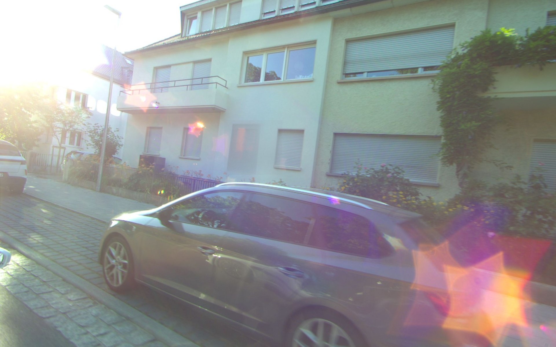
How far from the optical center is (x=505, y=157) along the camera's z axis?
24.1 feet

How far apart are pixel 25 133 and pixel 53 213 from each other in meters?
17.5

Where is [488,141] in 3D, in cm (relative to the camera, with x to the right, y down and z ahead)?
(543, -99, 742)

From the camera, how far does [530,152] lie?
7132 millimetres

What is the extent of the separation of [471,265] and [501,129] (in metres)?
4.12

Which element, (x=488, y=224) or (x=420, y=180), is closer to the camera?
(x=488, y=224)

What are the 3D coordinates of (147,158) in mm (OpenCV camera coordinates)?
(-6177, -1022, 13406)

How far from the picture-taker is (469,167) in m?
7.32

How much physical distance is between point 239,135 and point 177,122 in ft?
13.2

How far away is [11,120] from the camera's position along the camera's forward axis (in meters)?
19.0

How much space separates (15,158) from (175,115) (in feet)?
21.2

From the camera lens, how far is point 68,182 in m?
13.3

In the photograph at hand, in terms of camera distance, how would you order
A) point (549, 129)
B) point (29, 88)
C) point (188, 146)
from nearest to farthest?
1. point (549, 129)
2. point (188, 146)
3. point (29, 88)

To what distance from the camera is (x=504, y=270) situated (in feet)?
17.5

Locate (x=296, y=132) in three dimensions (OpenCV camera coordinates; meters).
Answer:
(0.64, -1.72, 10.36)

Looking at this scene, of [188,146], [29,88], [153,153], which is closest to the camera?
[188,146]

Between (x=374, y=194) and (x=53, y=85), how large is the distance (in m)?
24.8

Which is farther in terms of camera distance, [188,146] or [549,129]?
[188,146]

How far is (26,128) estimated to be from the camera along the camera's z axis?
1992cm

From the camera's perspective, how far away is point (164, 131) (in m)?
14.3

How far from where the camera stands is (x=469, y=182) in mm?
7010

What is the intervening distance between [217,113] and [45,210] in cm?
700

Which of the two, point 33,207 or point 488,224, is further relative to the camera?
point 33,207
